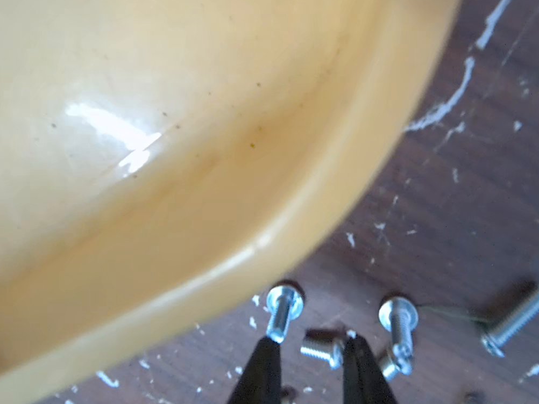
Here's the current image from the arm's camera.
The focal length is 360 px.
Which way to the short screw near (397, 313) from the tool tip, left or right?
right
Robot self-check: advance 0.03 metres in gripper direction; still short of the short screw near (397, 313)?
no
